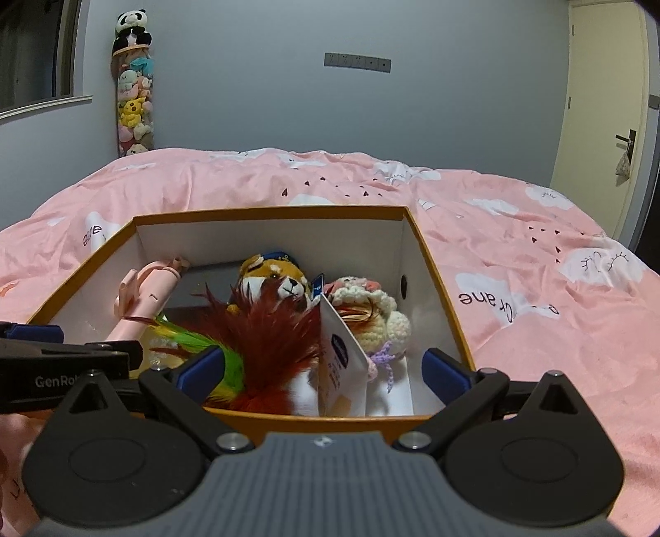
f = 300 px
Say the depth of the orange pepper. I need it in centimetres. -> not in the image
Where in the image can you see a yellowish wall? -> no yellowish wall visible
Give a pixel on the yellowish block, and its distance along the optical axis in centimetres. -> no yellowish block visible
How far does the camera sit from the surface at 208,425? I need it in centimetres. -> around 6.1 centimeters
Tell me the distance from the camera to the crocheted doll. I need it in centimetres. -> around 23.6 centimeters
